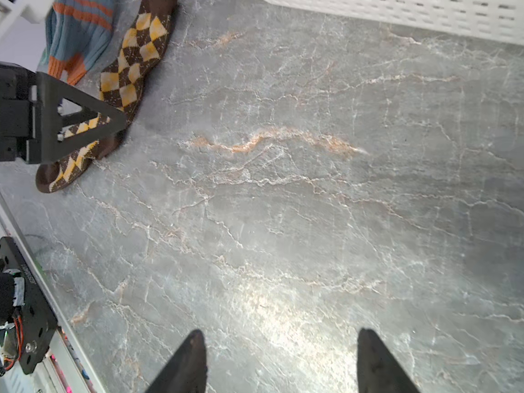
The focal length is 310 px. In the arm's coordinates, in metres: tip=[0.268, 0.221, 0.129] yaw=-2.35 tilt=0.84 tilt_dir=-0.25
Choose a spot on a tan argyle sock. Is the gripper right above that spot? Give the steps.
Tan argyle sock: at (145, 42)
Where the gripper would land: (370, 303)
Gap right in the picture ≈ -0.240 m
Gap up in the picture ≈ 0.250 m
Picture right, in the arm's axes = (cos(yaw), sin(yaw)) = (cos(-2.35), sin(-2.35)) = (-0.703, -0.711)
Picture up, in the arm's axes = (-sin(yaw), cos(yaw)) = (0.711, -0.703)
Move = gap right * picture right + gap up * picture up = -0.240 * (-0.703, -0.711) + 0.250 * (0.711, -0.703) = (0.346, -0.005) m
Goal = tip + move = (0.268, 0.221) + (0.346, -0.005) = (0.614, 0.216) m
Distance to move = sqrt(0.346^2 + (-0.005)^2) = 0.346 m
Lined up (within 0.02 m)? 0.346 >= 0.02, so no
